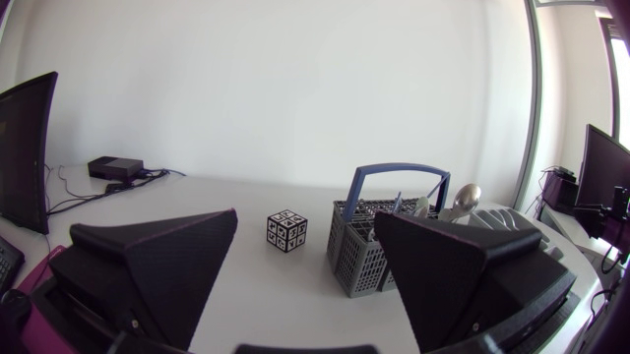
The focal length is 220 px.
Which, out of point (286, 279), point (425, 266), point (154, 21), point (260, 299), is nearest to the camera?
point (425, 266)

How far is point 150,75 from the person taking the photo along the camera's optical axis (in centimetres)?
66.5

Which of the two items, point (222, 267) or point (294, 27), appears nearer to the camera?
point (222, 267)

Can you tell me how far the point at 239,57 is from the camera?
0.688 metres

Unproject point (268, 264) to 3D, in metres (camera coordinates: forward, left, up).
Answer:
(0.385, 0.071, -0.195)

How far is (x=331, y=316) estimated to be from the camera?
10.84 inches

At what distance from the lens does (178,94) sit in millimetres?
699

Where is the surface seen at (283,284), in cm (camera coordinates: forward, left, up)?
(33.7, 3.7, -21.1)

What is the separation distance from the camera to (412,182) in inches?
34.20

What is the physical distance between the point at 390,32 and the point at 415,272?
2.838 ft

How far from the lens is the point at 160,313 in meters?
0.048

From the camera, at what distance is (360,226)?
1.088ft

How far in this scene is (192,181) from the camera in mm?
720

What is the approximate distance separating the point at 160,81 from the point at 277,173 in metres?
0.578

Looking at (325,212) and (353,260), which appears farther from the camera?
(325,212)

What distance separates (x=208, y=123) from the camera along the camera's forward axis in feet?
2.417

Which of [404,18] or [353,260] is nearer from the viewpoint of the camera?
[353,260]

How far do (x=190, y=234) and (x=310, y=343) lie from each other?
0.272 metres

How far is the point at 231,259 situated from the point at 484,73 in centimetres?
124.5

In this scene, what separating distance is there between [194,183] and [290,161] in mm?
355

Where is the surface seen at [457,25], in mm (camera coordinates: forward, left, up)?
(697, -686, 614)

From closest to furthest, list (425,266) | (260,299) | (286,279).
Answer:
(425,266) → (260,299) → (286,279)

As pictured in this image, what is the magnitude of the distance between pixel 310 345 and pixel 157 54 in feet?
3.190
